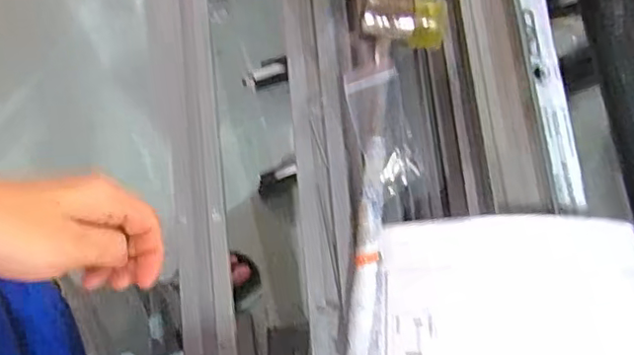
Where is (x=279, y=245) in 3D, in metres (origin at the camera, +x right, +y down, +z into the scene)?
(-0.078, 0.143, 1.271)

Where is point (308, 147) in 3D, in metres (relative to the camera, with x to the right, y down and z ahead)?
(-0.007, -0.024, 0.471)

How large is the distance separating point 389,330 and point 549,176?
0.156m

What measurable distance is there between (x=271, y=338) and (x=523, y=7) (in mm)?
936

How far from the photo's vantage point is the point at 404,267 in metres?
0.419

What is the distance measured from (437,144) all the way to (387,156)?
63 mm

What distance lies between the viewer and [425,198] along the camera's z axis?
0.445 meters

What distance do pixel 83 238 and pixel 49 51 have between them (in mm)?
1337

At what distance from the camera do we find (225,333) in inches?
17.40

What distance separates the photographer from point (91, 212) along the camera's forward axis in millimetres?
358

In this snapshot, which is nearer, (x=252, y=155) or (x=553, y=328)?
(x=553, y=328)

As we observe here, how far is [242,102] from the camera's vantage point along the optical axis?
4.735 feet

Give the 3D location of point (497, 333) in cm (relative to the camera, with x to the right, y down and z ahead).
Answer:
(11.4, 9.9, 38.5)

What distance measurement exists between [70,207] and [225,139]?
1137 millimetres

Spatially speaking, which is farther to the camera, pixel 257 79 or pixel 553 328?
pixel 257 79

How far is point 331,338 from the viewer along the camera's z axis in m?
0.438

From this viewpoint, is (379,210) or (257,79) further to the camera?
(257,79)

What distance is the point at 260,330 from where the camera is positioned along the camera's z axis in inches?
48.97

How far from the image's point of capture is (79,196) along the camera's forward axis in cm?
35.0

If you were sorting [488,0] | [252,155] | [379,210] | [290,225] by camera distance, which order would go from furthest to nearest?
[252,155] → [290,225] → [488,0] → [379,210]

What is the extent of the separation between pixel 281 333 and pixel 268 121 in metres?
0.498

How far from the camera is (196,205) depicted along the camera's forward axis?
0.456 m

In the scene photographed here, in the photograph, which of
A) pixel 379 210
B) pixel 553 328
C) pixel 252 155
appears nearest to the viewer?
pixel 553 328
